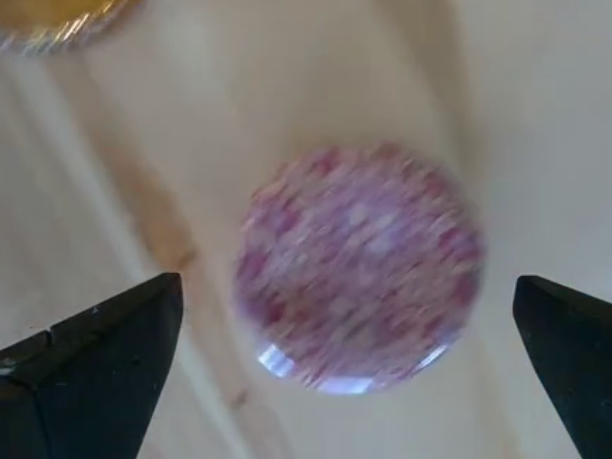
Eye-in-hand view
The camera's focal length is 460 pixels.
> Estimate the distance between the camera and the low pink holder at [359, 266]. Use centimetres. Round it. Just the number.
11
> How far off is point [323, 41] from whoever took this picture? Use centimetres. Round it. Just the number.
14
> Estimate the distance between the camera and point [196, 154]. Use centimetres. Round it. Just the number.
14
